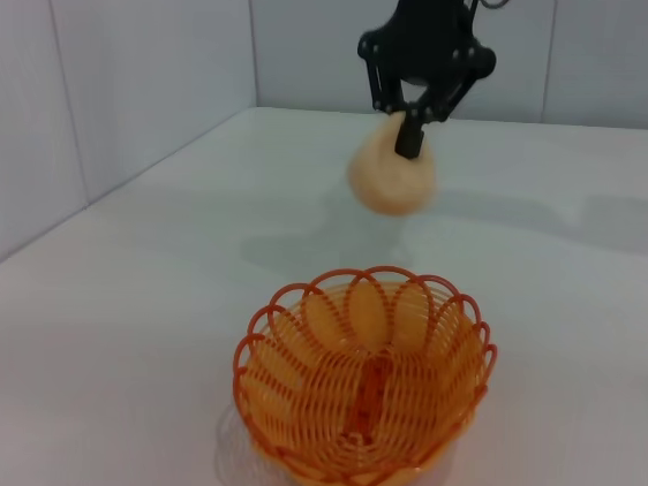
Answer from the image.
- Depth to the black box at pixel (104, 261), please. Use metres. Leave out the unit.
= not in frame
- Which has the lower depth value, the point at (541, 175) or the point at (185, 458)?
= point at (185, 458)
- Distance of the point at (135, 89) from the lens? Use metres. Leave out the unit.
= 0.706
